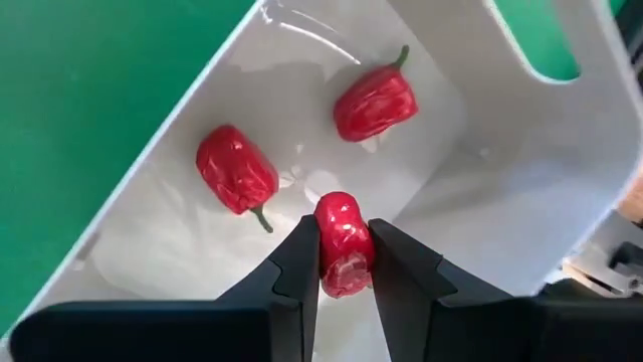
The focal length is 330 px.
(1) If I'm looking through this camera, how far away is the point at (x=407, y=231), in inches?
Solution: 7.5 inches
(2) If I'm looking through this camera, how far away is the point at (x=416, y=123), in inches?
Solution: 7.2 inches
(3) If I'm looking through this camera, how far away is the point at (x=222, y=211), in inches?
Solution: 6.5 inches
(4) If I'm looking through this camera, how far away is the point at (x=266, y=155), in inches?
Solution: 6.4 inches
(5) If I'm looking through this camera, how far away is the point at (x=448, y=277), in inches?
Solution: 2.6 inches
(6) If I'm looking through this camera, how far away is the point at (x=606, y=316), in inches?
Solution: 1.4 inches
